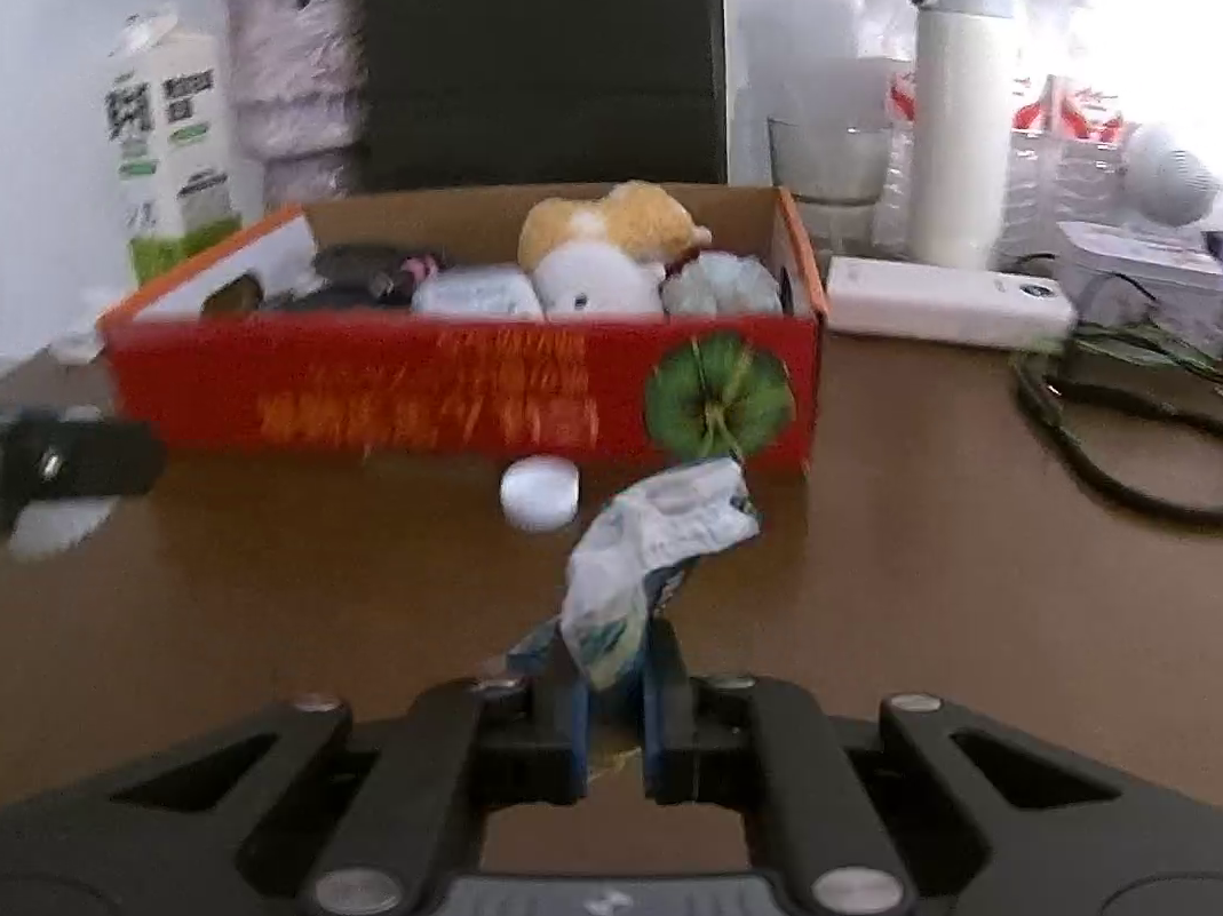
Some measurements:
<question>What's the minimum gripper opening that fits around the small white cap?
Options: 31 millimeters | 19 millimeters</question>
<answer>31 millimeters</answer>
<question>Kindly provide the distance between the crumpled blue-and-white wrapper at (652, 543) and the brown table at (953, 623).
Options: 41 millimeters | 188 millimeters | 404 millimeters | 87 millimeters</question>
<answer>188 millimeters</answer>
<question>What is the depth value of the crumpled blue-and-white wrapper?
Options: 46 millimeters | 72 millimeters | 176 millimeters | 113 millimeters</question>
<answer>113 millimeters</answer>
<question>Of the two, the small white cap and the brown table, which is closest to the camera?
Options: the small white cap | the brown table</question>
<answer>the brown table</answer>
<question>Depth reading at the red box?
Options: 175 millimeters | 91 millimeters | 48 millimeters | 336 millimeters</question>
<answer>336 millimeters</answer>
